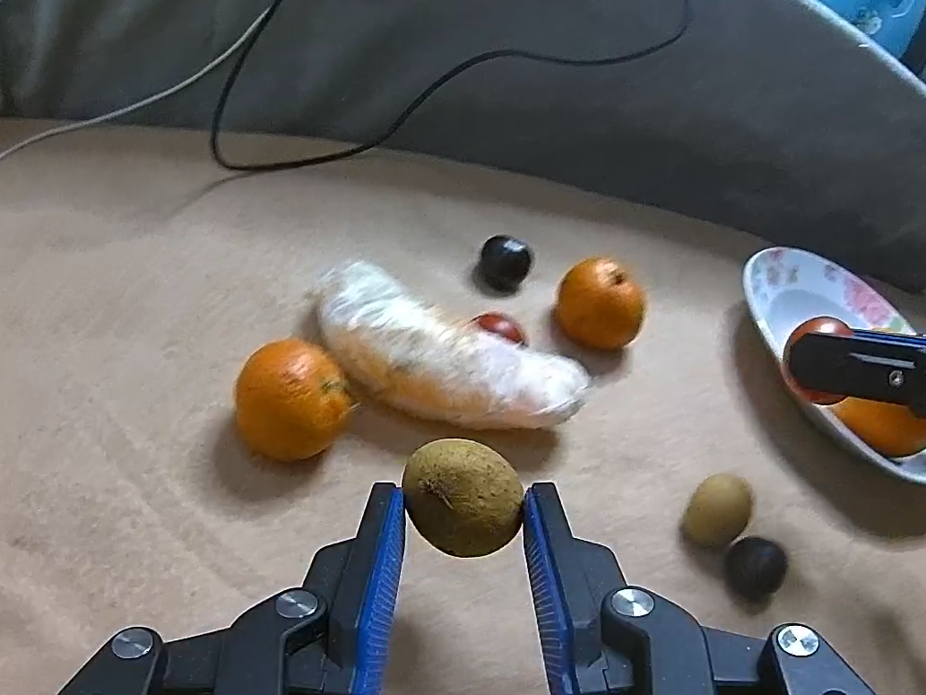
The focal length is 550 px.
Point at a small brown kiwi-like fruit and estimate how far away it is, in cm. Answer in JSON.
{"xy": [463, 491], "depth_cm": 11.6}
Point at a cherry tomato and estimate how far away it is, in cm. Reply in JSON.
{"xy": [831, 325], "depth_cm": 16.0}
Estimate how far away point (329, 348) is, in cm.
19.2
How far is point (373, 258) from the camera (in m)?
0.245
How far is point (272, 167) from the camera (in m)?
0.273
